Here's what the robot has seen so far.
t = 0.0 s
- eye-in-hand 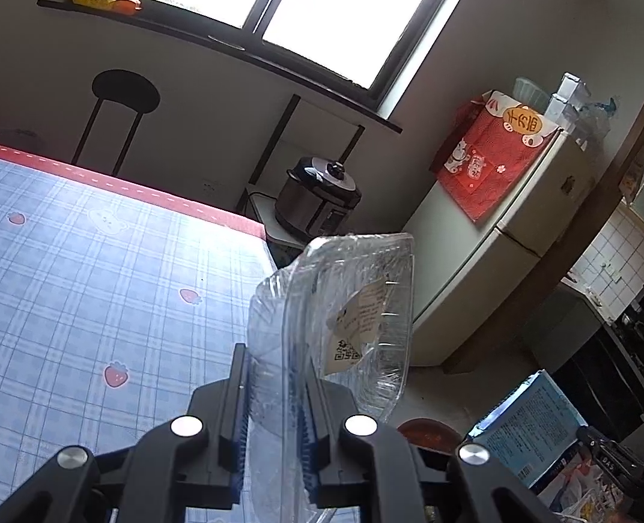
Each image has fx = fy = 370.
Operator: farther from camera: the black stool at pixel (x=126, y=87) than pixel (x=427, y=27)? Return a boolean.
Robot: false
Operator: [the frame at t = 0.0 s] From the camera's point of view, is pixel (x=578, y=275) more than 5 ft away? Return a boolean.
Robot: true
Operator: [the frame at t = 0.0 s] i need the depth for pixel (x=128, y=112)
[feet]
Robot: about 3.7 ft
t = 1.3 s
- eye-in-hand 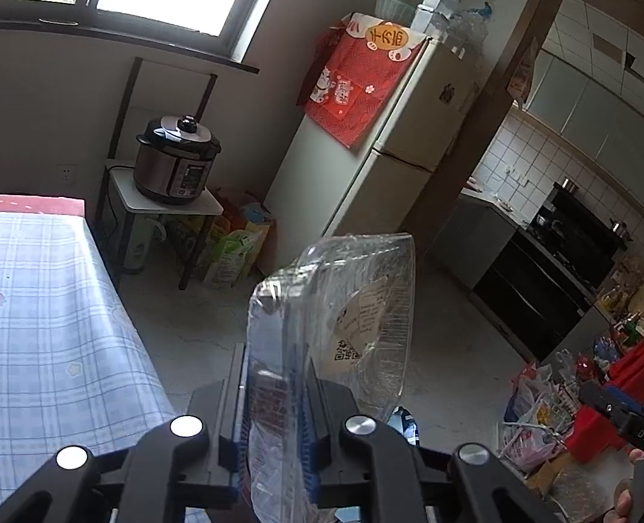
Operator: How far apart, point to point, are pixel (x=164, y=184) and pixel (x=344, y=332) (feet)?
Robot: about 3.8 ft
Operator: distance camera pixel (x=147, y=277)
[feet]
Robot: about 4.8 ft
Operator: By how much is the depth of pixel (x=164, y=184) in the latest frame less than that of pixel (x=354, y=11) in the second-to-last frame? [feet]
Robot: 0.7 ft
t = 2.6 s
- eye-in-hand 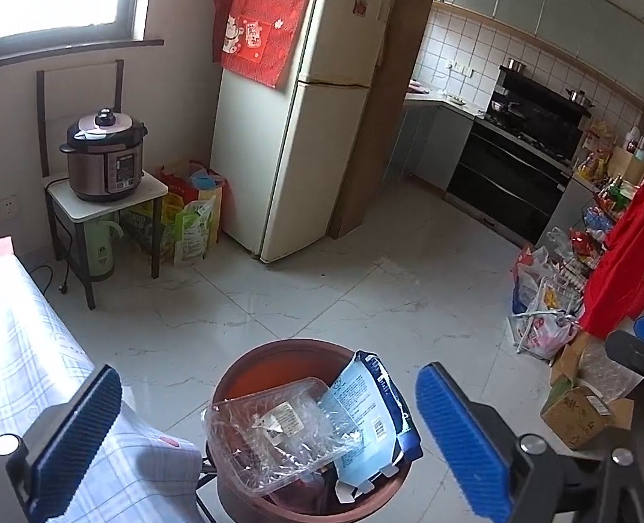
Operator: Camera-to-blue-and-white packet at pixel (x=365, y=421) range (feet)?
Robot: about 1.4 ft
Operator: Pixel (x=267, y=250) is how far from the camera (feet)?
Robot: about 5.5 ft
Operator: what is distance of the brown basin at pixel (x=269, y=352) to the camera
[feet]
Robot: about 1.6 ft
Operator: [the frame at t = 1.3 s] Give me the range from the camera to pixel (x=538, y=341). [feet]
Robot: about 8.8 ft
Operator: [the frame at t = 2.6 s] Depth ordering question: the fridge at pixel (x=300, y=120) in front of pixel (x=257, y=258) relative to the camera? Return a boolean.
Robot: true
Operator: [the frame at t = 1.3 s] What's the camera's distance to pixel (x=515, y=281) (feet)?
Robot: about 9.2 ft
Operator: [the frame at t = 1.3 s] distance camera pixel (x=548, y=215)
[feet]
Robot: about 9.4 ft
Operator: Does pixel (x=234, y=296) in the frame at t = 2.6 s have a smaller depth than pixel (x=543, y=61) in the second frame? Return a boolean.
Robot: true
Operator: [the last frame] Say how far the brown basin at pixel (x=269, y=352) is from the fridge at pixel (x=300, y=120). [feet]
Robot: about 3.5 ft
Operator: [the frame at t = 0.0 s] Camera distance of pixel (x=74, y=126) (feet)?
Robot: about 3.6 ft
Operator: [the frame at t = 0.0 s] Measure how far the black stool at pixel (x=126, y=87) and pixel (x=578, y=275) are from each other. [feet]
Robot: about 12.7 ft
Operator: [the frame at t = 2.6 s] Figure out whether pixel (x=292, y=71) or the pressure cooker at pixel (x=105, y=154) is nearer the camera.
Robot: the pressure cooker at pixel (x=105, y=154)
